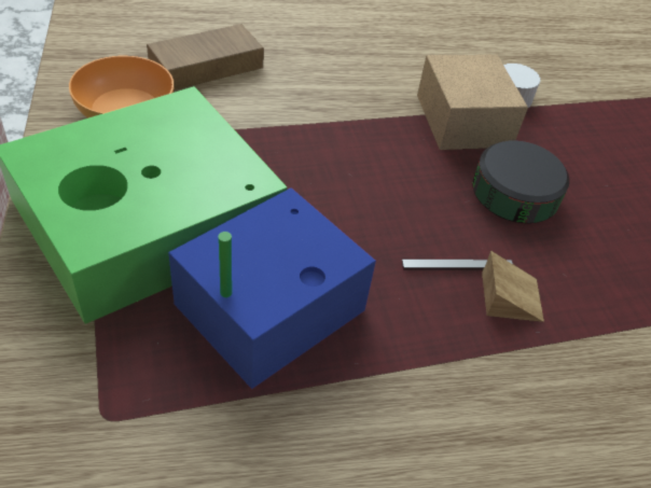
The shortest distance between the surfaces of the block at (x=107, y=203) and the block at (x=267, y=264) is 0.4 centimetres.
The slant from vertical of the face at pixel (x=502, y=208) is 0°.
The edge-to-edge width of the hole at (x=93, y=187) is 5.1 centimetres.
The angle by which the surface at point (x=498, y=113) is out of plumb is 1°.
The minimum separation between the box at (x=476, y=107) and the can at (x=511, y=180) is 2.6 centimetres.
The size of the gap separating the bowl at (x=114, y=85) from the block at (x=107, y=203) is 1.7 centimetres.
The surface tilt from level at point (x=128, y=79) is 46°.
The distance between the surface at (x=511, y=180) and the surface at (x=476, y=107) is 8.9 centimetres.
